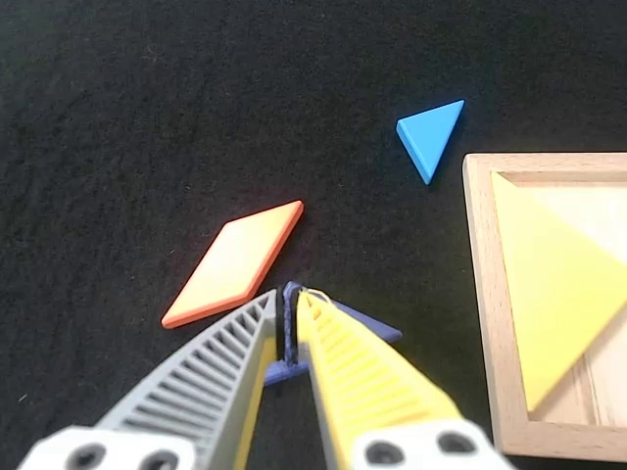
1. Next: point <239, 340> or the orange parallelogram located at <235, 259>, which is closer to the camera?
Point <239, 340>.
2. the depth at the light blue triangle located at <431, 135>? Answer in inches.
8.0in.
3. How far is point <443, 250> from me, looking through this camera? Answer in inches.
7.3in.
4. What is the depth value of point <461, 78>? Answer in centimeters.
22.3cm.
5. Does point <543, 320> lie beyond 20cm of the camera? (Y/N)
N.
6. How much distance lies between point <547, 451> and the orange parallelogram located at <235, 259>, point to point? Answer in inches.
5.1in.
